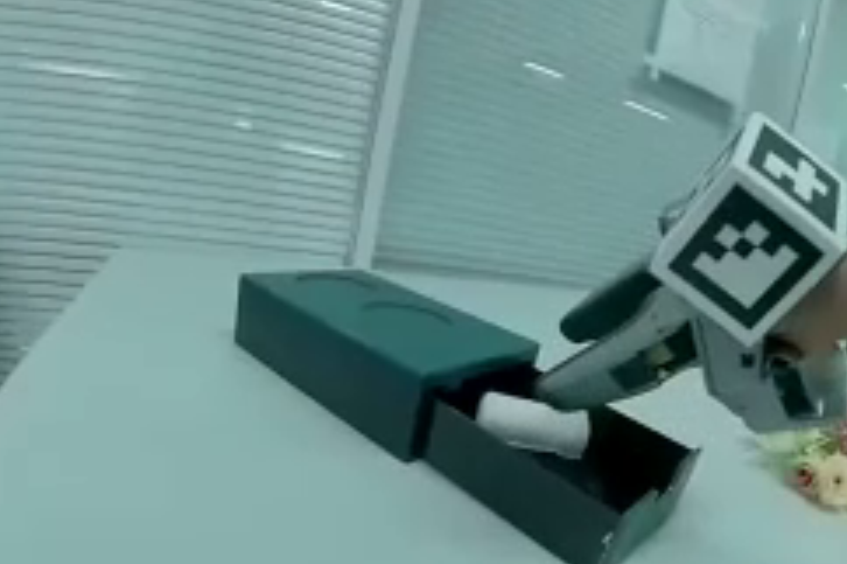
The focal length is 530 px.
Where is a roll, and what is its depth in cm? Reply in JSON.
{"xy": [537, 425], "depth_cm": 38.9}
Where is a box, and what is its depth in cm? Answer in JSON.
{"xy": [355, 331], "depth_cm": 38.6}
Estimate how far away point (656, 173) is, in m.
1.184
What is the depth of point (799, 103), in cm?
131.6
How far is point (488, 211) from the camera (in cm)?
102.7
